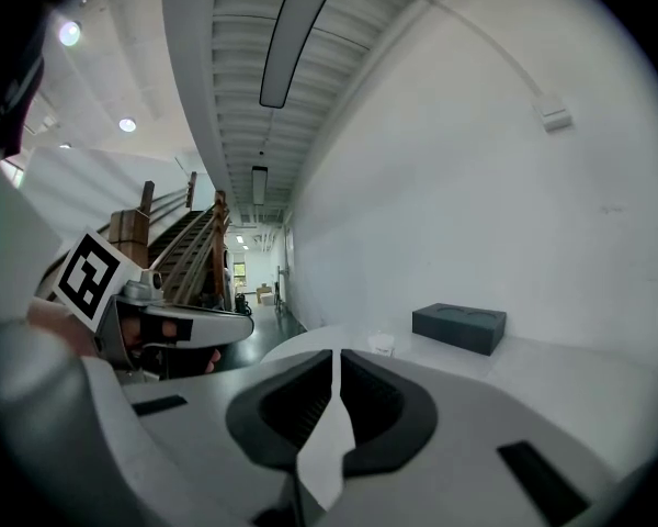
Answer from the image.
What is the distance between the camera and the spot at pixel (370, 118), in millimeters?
The depth is 790 millimeters.
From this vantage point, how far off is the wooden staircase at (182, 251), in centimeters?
Approximately 120.7 centimeters.
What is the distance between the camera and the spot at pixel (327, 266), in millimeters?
It's about 1434 millimeters away.
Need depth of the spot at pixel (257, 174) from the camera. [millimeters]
It's 1813 millimeters away.
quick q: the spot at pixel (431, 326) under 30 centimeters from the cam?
No.
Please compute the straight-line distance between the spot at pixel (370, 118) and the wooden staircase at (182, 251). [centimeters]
approx 178.1 centimeters
